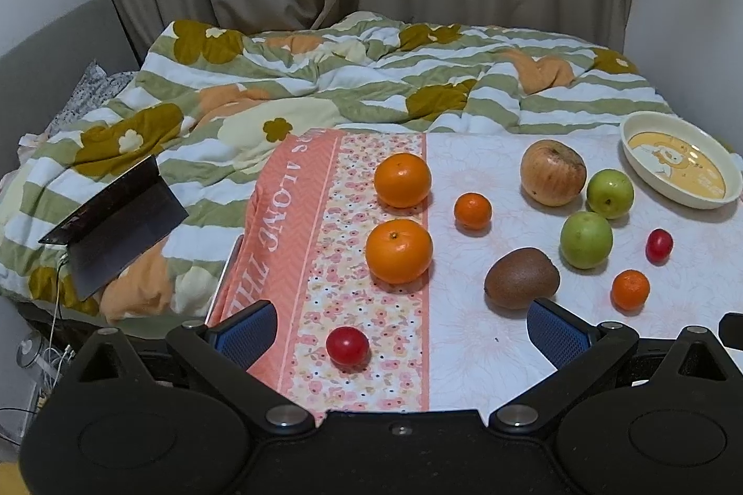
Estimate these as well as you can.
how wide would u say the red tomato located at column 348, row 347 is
Probably around 0.032 m.
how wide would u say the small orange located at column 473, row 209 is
Probably around 0.037 m.
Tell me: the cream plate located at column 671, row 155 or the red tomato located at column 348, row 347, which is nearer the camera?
Closer: the red tomato
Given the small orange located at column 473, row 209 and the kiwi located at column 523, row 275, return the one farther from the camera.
It would be the small orange.
